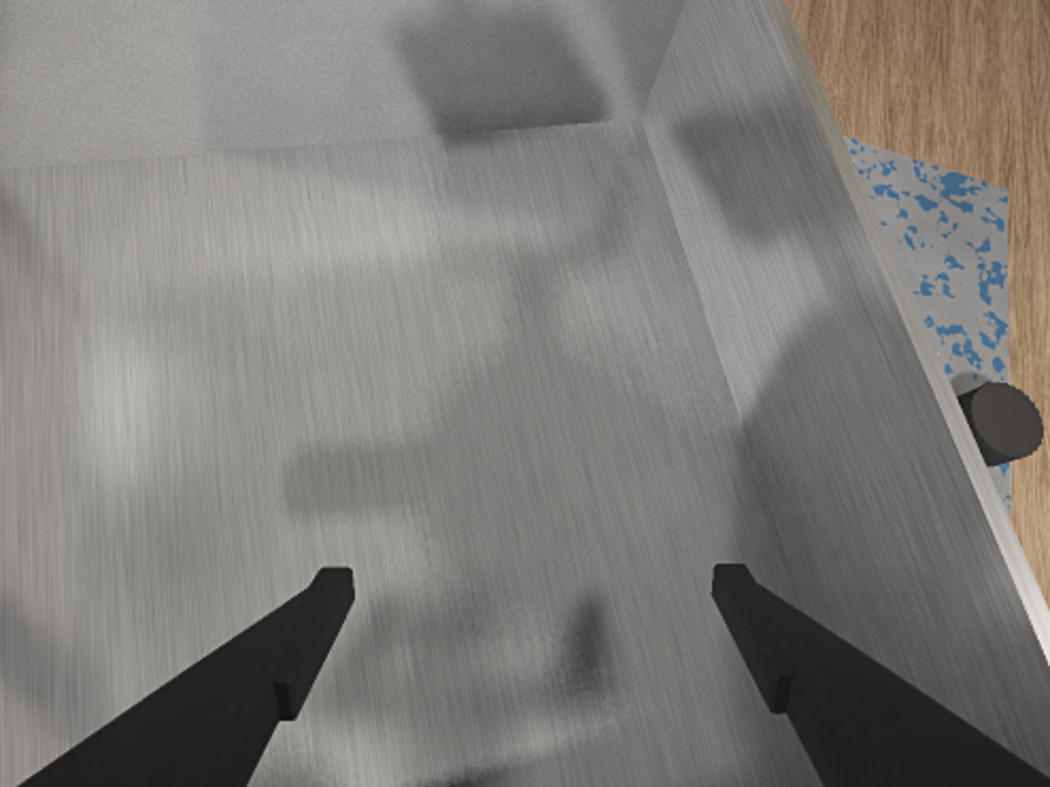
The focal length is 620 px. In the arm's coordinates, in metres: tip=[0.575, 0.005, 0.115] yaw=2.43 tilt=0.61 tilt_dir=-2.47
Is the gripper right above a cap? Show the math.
Cap: pixel (1002, 422)
Going straight down, the gripper lands at: (509, 594)
Error right in the picture ≈ 0.163 m
Error up in the picture ≈ 0.053 m
Picture right, in the arm's axes = (cos(yaw), sin(yaw)) = (cos(2.43), sin(2.43)) = (-0.757, 0.653)
Picture up, in the arm's axes = (-sin(yaw), cos(yaw)) = (-0.653, -0.757)
Move = error right × picture right + error up × picture up = 0.163 × (-0.757, 0.653) + 0.053 × (-0.653, -0.757) = (-0.158, 0.066) m
New position = tip + move = (0.575, 0.005) + (-0.158, 0.066) = (0.417, 0.071) m
Distance to move = √((-0.158)² + 0.066²) = 0.171 m
Lined up (within 0.02 m)? 0.171 ≥ 0.02, so no
